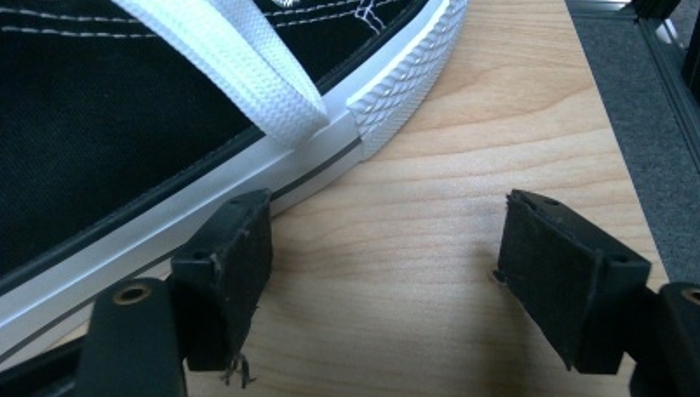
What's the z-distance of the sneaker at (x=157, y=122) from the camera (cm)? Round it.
8 cm
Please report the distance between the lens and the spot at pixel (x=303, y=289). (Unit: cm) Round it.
10 cm
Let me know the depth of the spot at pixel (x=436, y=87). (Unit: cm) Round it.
14 cm
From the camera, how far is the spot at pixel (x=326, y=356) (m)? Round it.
0.10 m
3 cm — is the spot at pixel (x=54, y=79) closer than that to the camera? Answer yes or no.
no
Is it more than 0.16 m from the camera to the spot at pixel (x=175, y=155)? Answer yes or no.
no
